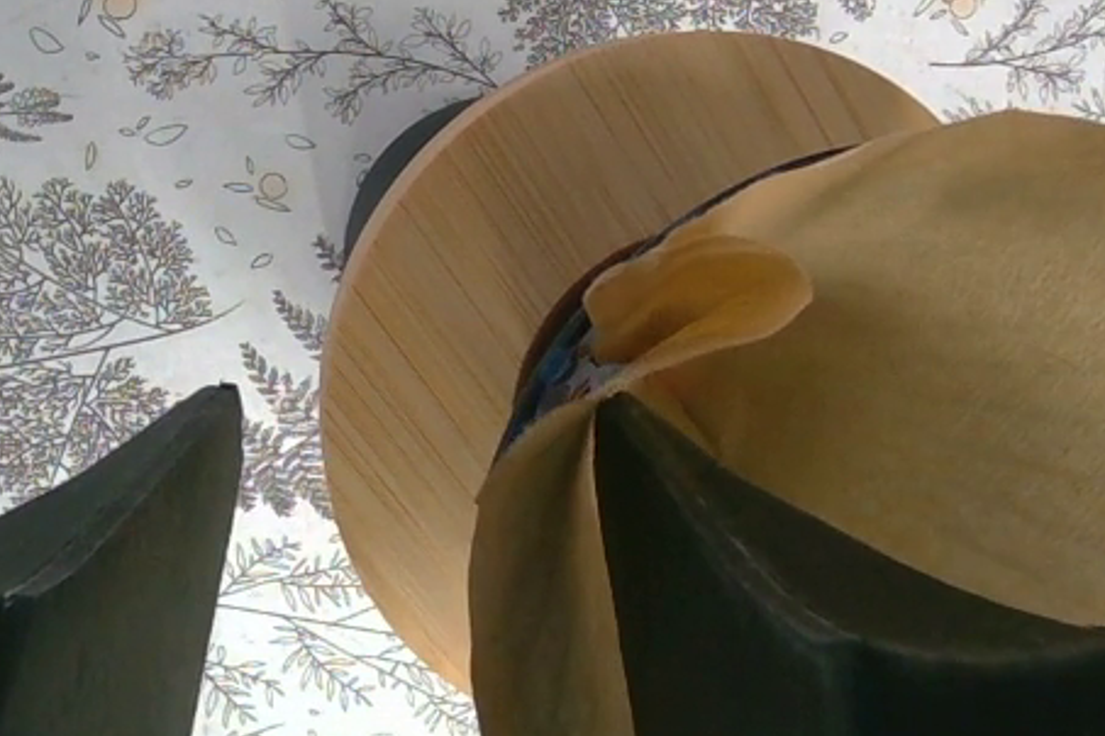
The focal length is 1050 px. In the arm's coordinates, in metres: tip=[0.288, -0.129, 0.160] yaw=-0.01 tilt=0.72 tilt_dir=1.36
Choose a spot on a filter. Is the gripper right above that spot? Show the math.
Filter: pixel (1052, 386)
Spot straight below the gripper: (408, 387)
Gap right in the image ≈ 0.076 m
Gap up in the image ≈ 0.009 m
Image right, in the arm's axes = (cos(yaw), sin(yaw)) = (cos(-0.01), sin(-0.01)) = (1.000, -0.010)
Image up, in the arm's axes = (-sin(yaw), cos(yaw)) = (0.010, 1.000)
Move = gap right × image right + gap up × image up = 0.076 × (1.000, -0.010) + 0.009 × (0.010, 1.000) = (0.076, 0.008) m
Target = tip + move = (0.288, -0.129) + (0.076, 0.008) = (0.364, -0.121) m
Length of the move = √(0.076² + 0.008²) = 0.076 m
Lined up (within 0.02 m)? 0.076 ≥ 0.02, so no
